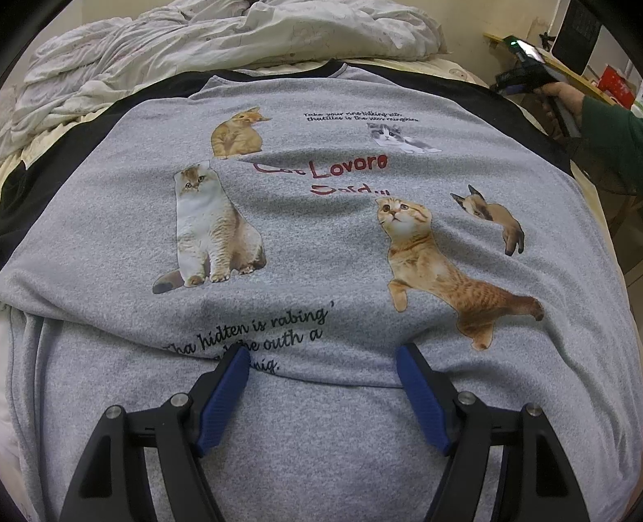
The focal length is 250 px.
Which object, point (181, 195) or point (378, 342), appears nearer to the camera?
point (378, 342)

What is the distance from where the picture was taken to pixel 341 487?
0.072 meters

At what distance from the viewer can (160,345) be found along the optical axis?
97 millimetres

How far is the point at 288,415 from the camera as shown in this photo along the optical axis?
0.090m

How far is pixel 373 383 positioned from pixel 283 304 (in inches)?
2.03

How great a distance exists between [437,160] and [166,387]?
8.58 inches

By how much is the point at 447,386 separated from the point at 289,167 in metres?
0.147

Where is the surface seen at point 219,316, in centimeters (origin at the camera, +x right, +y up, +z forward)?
(-4.4, -2.3, 10.2)

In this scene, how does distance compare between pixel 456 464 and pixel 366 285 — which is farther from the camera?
pixel 366 285

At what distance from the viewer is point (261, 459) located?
0.078 m

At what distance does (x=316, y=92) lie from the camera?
0.215m

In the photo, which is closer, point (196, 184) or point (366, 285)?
point (366, 285)

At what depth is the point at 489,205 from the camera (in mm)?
151

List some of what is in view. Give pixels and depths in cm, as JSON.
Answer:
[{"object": "grey cat-print shirt", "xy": [322, 222], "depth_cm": 13.3}]

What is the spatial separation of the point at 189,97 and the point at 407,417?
34.0 centimetres

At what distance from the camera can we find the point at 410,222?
5.07 inches

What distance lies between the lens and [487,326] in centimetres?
11.0

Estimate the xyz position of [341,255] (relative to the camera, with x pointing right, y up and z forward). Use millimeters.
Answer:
(10, 3, 124)
